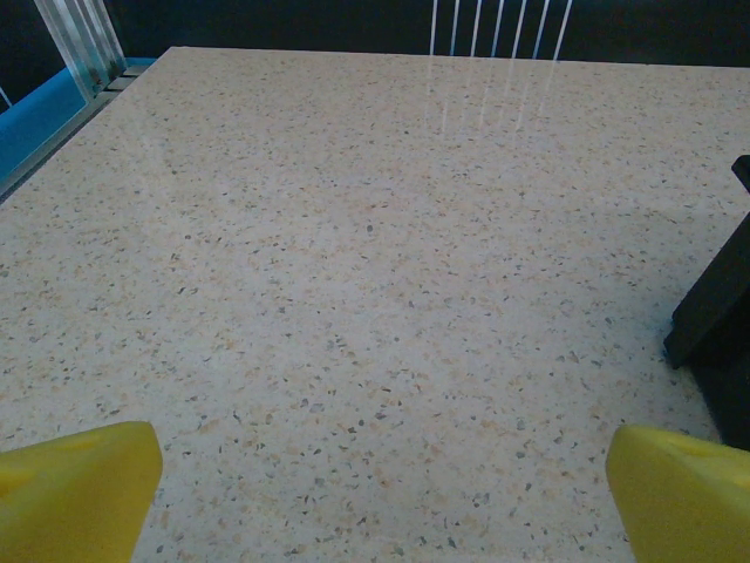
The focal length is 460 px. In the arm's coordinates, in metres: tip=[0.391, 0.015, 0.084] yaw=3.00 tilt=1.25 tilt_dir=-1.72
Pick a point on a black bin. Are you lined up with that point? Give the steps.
Black bin: at (715, 305)
Where the gripper would land if lowered straight down: (378, 548)
Offset right in the image ~ 0.121 m
Offset up in the image ~ 0.068 m
Image right, in the arm's axes = (cos(yaw), sin(yaw)) = (cos(3.00), sin(3.00)) = (-0.990, 0.141)
Image up, in the arm's axes = (-sin(yaw), cos(yaw)) = (-0.141, -0.990)
Move = offset right * image right + offset up * image up = 0.121 * (-0.990, 0.141) + 0.068 * (-0.141, -0.990) = (-0.129, -0.050) m
Goal = tip + move = (0.391, 0.015) + (-0.129, -0.050) = (0.262, -0.035) m
Distance to move = sqrt((-0.129)**2 + (-0.050)**2) = 0.138 m
Lined up (within 0.02 m)? 0.138 >= 0.02, so no
